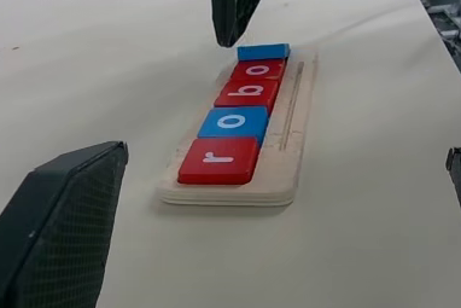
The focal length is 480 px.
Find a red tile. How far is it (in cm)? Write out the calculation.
Location: (215, 160)
Opposite edges: (184, 161), (256, 161)
Size in the image = 256 − 184 = 72 px
True size ≈ 3.1 cm
Depth = focal length × true size / size in the image = 480 × 3.1 / 72 = 20.7 cm
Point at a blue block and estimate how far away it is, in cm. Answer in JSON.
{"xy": [226, 122], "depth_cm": 22.7}
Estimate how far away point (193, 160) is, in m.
0.202
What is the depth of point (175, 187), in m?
0.194
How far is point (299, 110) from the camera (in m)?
0.240
